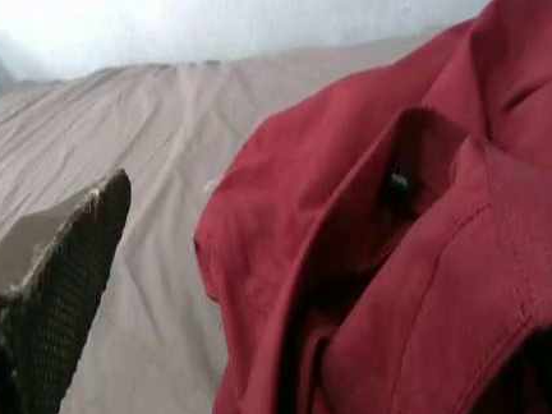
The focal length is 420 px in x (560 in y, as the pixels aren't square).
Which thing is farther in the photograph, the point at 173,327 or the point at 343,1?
the point at 343,1

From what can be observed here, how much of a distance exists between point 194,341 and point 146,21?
1.923 ft

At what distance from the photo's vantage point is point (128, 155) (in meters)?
0.572

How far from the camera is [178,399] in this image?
1.030ft

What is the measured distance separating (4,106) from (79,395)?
84.4cm

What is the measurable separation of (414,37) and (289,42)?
0.196 metres

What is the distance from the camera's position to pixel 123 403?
0.331 meters

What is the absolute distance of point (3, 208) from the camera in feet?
1.994

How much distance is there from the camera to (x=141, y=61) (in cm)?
84.0

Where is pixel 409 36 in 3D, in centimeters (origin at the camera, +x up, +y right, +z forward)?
(17.2, 17.9, 55.2)

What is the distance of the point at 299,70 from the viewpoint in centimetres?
56.6

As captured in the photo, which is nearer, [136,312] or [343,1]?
[136,312]

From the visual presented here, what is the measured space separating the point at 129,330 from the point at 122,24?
596mm

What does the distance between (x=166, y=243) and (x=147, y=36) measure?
0.488 m

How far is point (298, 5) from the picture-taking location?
0.610 meters

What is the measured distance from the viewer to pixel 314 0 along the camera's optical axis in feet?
1.949

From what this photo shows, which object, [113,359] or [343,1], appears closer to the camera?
[113,359]

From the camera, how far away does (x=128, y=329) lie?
368 millimetres

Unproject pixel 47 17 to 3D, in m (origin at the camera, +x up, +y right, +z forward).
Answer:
(0.322, -0.515, 0.907)

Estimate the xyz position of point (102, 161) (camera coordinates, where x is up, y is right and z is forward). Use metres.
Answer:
(0.050, -0.250, 0.591)

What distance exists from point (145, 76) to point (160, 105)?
0.146 metres
